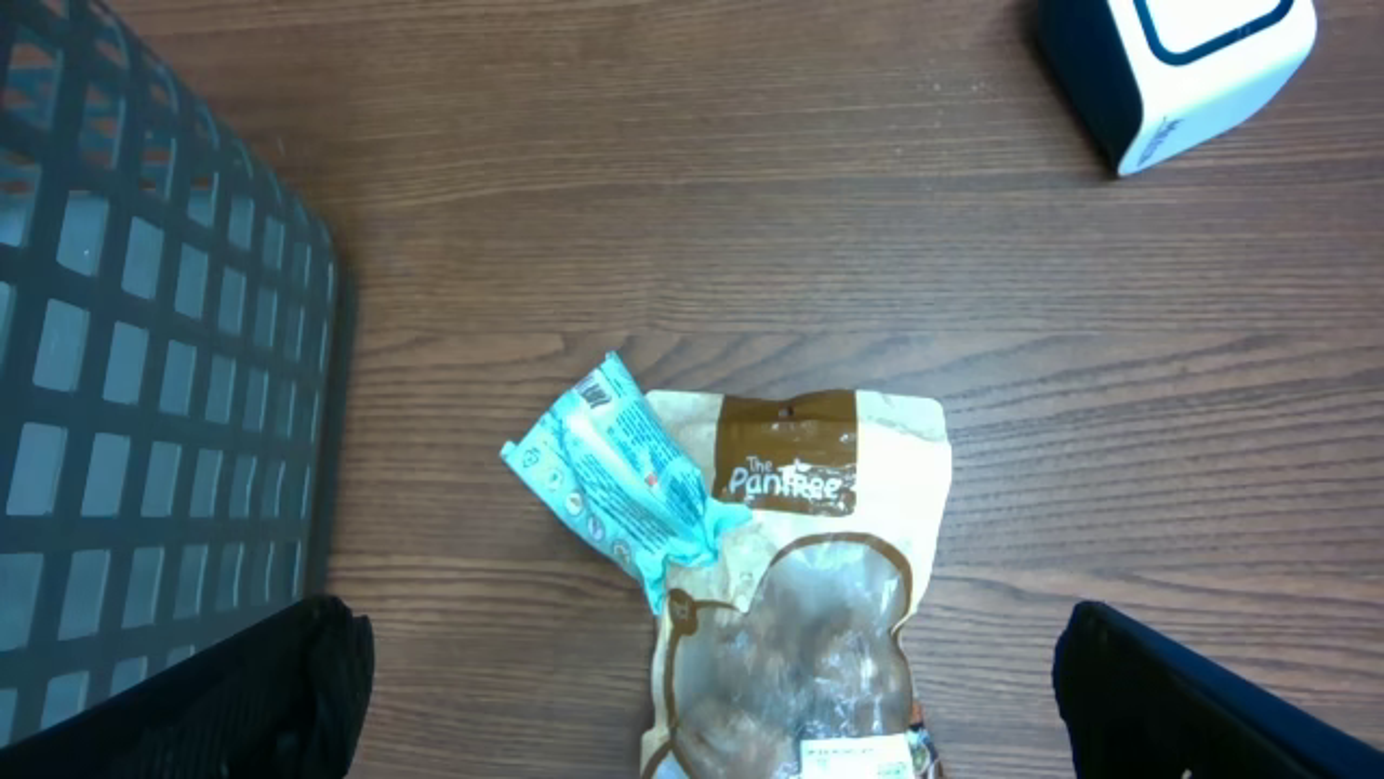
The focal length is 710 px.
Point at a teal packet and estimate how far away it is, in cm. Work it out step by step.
Location: (597, 461)
Endpoints: (577, 534), (676, 446)
Span in pixels = sqrt((676 - 577)^2 + (534 - 446)^2) = 132 px
True span: about 6.4 cm
Depth = focal length * true span / span in pixels = 710 * 6.4 / 132 = 34.4 cm
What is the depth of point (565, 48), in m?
0.426
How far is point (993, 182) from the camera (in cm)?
38.3
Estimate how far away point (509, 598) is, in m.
0.365
